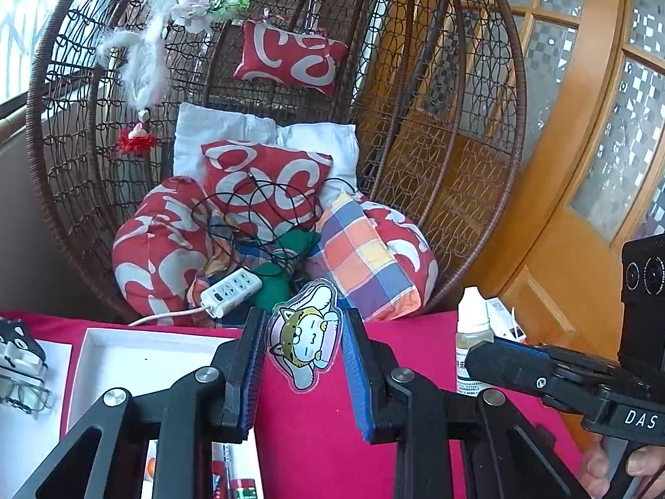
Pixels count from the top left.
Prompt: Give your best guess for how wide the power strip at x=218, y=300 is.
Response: ~5.8 cm

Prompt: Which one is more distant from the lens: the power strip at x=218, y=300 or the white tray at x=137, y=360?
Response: The power strip

